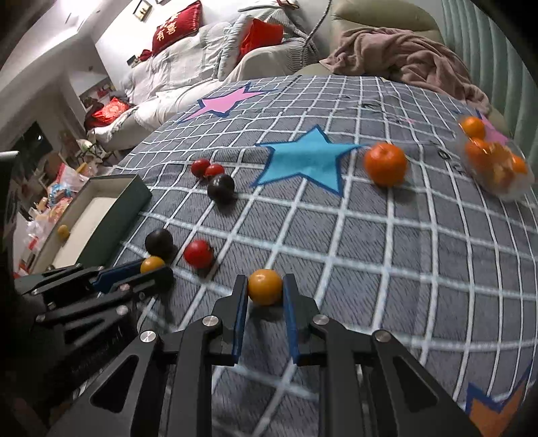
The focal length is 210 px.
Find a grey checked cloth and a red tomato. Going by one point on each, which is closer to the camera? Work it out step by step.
Grey checked cloth: pixel (430, 260), depth ≈ 10.8 cm
Red tomato: pixel (198, 252), depth ≈ 14.2 cm
Depths: 10.8 < 14.2
Closer: grey checked cloth
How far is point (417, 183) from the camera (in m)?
0.148
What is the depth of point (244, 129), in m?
0.274
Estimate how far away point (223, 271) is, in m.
0.146
